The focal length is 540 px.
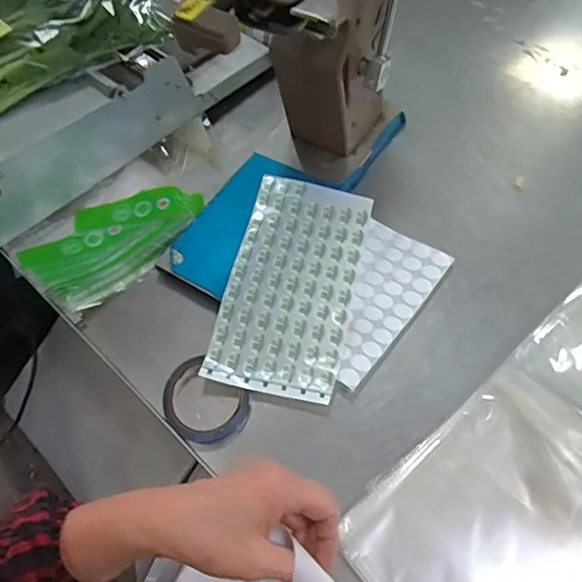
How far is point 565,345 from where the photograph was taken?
1.733ft

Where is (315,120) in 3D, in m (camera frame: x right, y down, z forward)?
(0.030, -0.207, 0.651)

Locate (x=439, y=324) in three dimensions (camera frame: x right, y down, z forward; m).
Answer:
(0.163, 0.037, 0.592)

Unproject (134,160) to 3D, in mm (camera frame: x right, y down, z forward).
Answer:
(-203, -170, 698)

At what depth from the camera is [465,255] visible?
64.3 cm

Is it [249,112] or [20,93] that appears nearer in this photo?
[20,93]

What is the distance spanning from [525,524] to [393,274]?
0.287 meters

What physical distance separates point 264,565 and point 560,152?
650 mm

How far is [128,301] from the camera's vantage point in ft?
2.054

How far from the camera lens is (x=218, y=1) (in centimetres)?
46.6

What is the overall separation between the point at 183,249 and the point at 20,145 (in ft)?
0.675

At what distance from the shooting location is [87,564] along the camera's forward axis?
0.323m

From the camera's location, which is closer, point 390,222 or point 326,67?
point 326,67

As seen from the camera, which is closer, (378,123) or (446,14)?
(378,123)

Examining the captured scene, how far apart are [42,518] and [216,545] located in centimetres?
10.7

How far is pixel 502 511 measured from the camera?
0.483 metres

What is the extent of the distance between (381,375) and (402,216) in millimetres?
214

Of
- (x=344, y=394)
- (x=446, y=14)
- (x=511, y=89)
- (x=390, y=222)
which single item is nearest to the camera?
(x=344, y=394)

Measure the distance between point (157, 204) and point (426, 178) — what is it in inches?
13.69

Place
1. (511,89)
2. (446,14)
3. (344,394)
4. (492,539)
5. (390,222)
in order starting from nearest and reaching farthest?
(492,539), (344,394), (390,222), (511,89), (446,14)

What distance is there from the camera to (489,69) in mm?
809

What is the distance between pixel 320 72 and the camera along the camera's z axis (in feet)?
1.902

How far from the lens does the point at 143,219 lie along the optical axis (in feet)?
2.175
